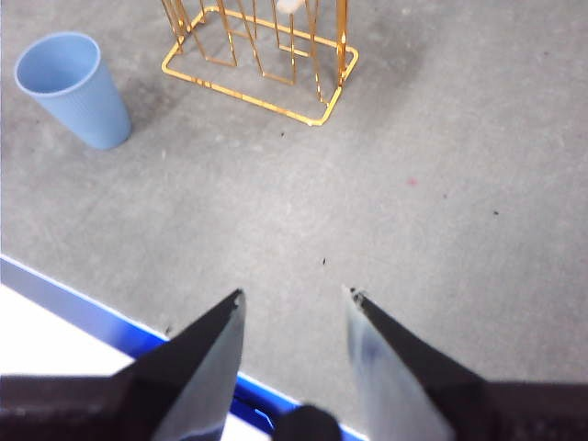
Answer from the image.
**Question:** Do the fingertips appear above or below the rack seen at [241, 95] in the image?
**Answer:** below

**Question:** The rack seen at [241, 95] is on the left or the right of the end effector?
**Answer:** left

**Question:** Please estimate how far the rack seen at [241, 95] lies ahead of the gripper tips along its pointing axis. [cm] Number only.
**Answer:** 41.2

